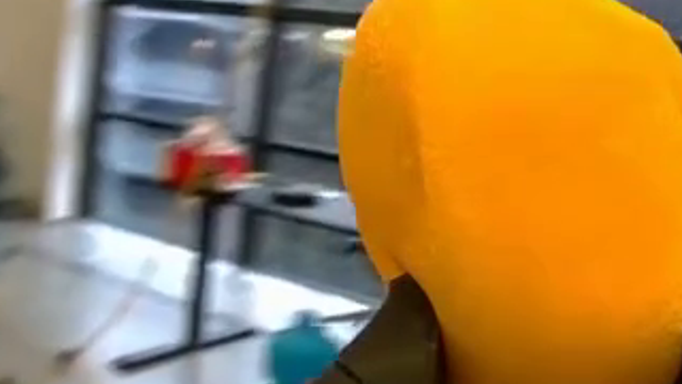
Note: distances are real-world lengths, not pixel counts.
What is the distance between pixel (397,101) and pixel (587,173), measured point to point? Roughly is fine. Somewhere around 3 cm.
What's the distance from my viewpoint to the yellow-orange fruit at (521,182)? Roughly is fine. I'd say 9 cm.
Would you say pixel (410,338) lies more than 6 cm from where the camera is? Yep.
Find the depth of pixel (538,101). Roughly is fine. I'd say 9 cm.
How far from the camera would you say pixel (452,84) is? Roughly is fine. Its depth is about 9 cm.
